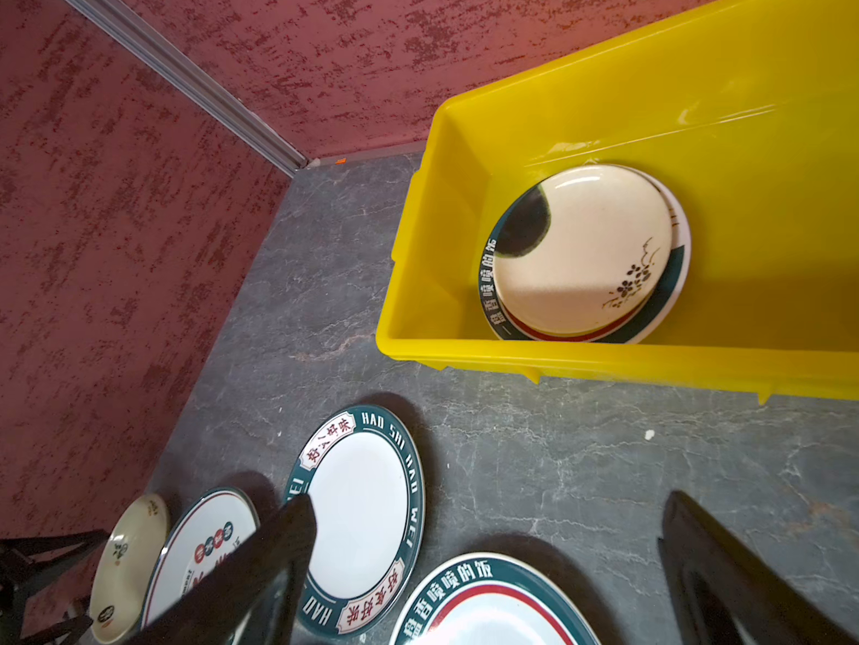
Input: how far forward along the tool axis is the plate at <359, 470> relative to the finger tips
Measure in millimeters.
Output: 201 millimeters
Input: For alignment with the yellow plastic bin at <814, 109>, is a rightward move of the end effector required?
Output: yes
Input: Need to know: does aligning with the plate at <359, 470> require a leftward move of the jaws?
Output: yes
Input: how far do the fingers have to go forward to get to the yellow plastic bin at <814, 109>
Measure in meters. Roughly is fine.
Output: 0.26 meters
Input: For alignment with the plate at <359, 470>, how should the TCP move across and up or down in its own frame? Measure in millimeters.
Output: left 126 millimeters, down 213 millimeters
